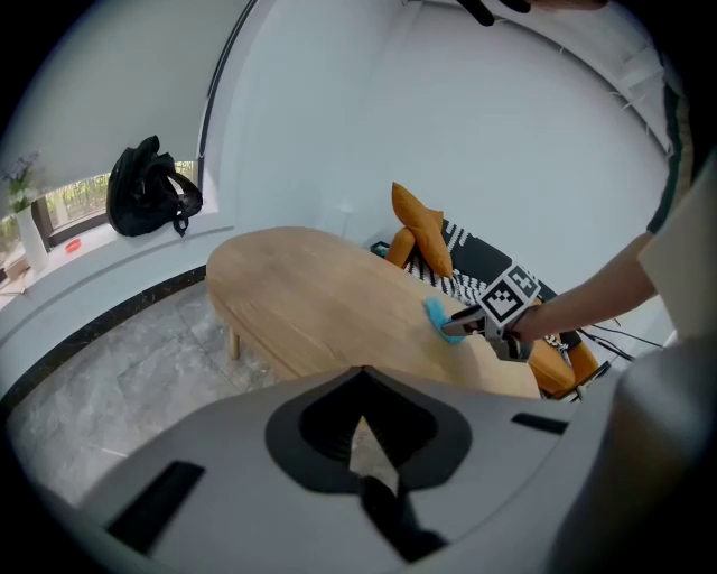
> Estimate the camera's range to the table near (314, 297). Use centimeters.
34.6
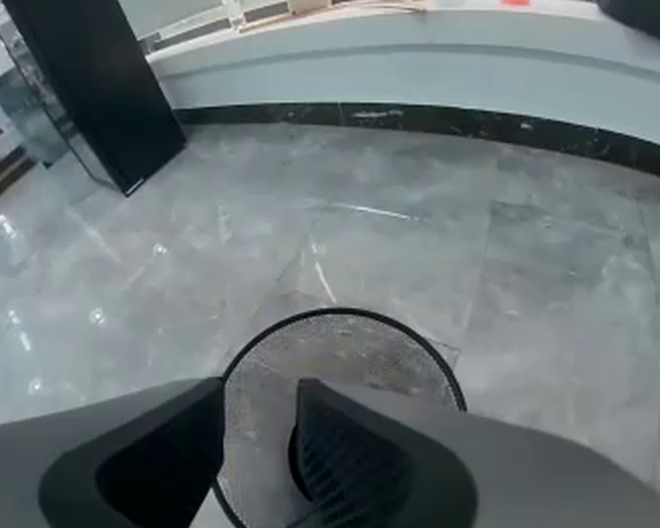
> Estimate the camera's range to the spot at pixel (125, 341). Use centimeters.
64.7
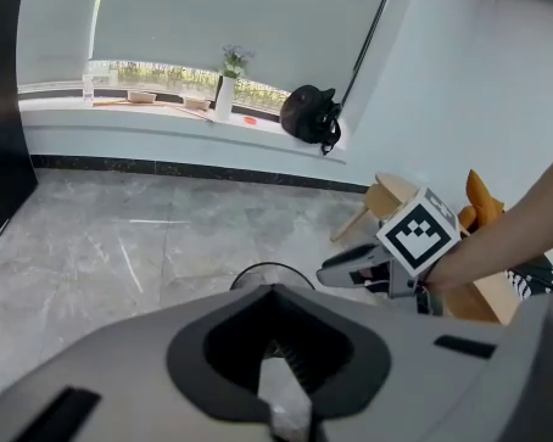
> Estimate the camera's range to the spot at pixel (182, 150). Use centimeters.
94.9
